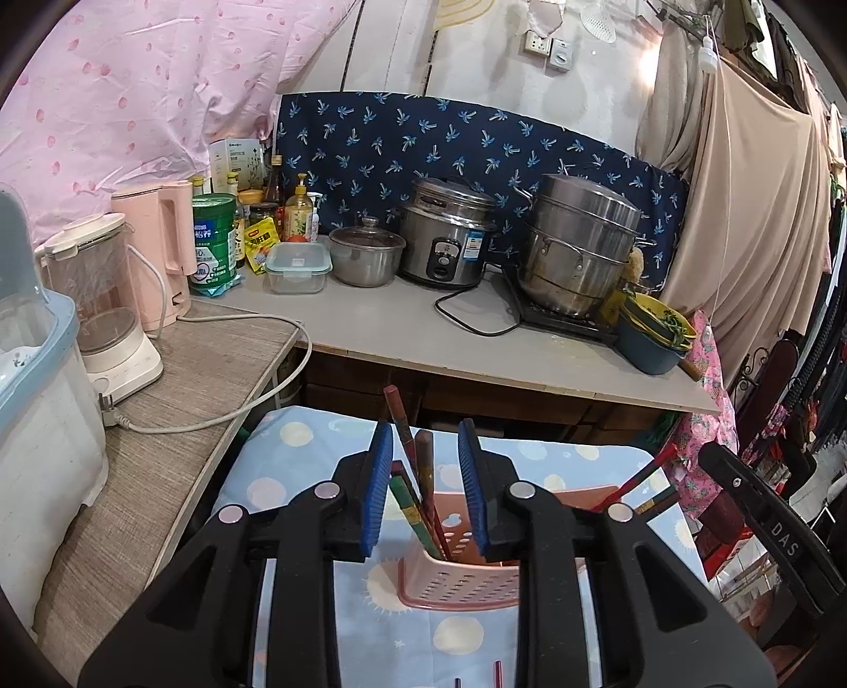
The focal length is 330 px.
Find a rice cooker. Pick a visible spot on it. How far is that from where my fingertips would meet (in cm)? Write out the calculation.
Where the fingertips would meet: at (424, 427), depth ≈ 13.1 cm
Rice cooker: at (448, 228), depth ≈ 72.8 cm
Ahead = object depth - fingertip depth = 72.8 - 13.1 = 59.7 cm
Right of the fingertips ≈ 5.6 cm
Down from the fingertips ≈ -30.3 cm
Distance = √(ahead² + right² + down²) = √(59.7² + 5.6² + (-30.3)²) = 67.2 cm
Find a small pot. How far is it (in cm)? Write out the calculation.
Position in the image: (366, 254)
Opposite edges: (330, 251), (402, 251)
Size in the image = 402 - 330 = 72 px
Physical size ≈ 17.0 cm
Depth = focal length × physical size / size in the image = 330 × 17.0 / 72 = 77.9 cm
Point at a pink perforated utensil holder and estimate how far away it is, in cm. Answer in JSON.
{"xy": [466, 584], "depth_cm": 20.0}
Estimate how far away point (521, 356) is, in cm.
63.2
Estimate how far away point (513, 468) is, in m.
0.088
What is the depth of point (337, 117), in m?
0.818
